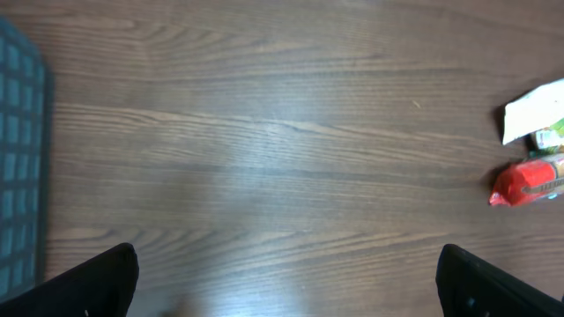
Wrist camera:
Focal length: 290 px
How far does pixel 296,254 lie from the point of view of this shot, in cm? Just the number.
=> 42.0
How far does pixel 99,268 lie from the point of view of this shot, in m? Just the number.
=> 0.078
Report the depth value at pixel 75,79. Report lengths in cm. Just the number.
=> 37.2
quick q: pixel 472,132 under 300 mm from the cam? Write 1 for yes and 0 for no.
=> 0
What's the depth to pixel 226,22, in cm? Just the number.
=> 41.2
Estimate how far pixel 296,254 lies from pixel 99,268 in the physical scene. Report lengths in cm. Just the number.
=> 36.7
